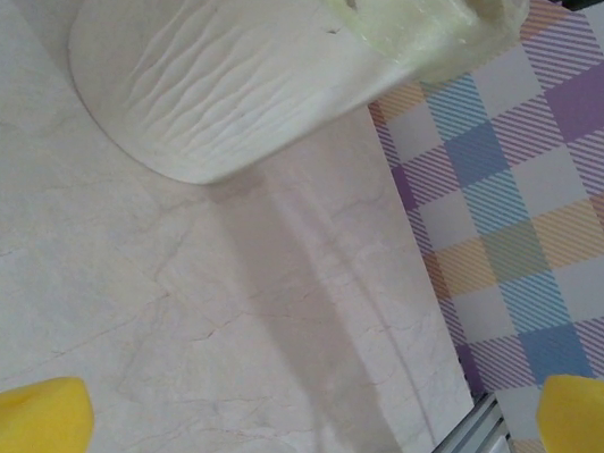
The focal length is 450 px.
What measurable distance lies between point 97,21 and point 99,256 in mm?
181

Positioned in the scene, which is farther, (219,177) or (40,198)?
(219,177)

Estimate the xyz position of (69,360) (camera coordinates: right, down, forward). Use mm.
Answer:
(-166, 96, 317)

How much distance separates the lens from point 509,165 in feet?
2.379

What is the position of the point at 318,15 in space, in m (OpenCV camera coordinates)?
(0.009, -0.121, 0.255)

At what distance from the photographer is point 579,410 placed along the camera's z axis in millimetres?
79

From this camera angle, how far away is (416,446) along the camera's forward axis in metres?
0.562

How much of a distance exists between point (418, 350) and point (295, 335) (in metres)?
0.248

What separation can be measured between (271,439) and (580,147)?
1.971 feet

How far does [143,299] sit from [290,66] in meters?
0.222

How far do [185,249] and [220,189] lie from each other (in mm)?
88

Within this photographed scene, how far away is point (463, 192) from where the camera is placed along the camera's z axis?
2.546 ft

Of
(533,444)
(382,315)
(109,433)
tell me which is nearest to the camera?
(109,433)

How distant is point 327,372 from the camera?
49.5 cm

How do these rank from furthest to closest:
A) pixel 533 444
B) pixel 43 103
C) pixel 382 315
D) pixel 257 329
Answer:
pixel 533 444, pixel 382 315, pixel 257 329, pixel 43 103

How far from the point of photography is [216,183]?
1.560ft

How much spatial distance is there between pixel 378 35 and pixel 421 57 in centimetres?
3.9

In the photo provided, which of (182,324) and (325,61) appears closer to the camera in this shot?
(325,61)

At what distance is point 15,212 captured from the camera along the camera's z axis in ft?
1.069

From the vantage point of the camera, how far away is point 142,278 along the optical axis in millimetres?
378

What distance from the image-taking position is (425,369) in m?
0.639

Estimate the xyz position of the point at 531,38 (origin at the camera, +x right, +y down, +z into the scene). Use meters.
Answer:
(0.360, -0.295, 0.689)

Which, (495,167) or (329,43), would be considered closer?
(329,43)
